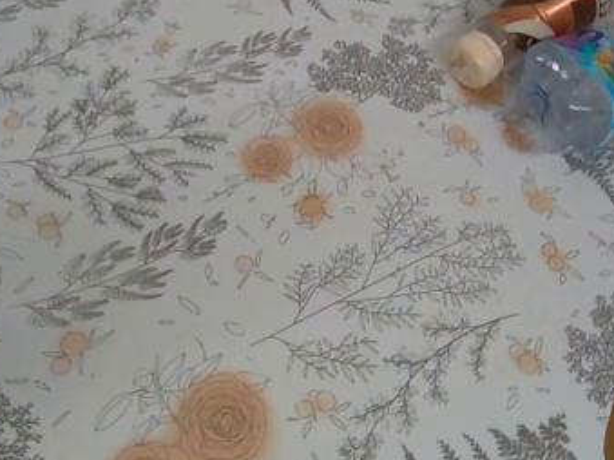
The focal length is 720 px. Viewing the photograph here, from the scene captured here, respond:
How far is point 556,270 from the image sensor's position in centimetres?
39.5

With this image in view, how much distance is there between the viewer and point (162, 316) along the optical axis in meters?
0.347

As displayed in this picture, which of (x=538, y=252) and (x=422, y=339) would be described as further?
(x=538, y=252)

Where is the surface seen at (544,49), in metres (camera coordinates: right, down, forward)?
(0.138, -0.105, 0.409)

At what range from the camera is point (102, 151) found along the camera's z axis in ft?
1.248

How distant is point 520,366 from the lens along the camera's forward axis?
36.7cm

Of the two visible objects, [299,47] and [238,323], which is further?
[299,47]

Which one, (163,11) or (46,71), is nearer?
(46,71)

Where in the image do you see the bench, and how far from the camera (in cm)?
(75, 84), 39.5 cm

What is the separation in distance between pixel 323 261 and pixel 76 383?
13.3 centimetres

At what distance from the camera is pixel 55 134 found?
1.247 ft

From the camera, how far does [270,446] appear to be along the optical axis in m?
0.330

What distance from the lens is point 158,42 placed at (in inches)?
16.45

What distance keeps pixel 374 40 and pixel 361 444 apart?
0.801 ft

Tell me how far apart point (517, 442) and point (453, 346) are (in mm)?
52

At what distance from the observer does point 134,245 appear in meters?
0.360

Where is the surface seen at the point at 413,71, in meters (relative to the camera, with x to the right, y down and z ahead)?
(0.067, -0.099, 0.440)

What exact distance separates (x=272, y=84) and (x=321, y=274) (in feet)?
0.400
